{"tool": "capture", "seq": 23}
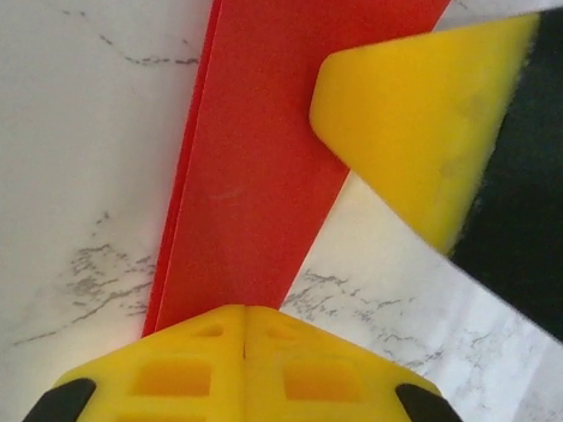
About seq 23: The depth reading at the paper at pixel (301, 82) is 91 millimeters.
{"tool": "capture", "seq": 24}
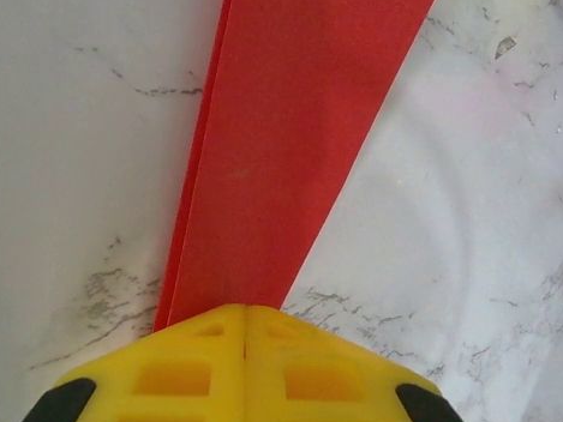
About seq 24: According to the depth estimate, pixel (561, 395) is 251 millimeters from the camera.
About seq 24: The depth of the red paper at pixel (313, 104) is 95 millimeters.
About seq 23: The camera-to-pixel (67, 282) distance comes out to 70 millimeters.
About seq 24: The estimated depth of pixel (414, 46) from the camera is 123 millimeters.
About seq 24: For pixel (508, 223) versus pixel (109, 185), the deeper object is pixel (508, 223).
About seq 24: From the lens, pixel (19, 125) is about 62 millimeters away.
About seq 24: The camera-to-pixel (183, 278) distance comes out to 83 millimeters.
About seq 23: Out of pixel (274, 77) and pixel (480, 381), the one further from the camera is pixel (480, 381).
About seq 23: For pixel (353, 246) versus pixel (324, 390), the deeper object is pixel (353, 246).
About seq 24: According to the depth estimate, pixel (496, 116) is 159 millimeters from the camera.
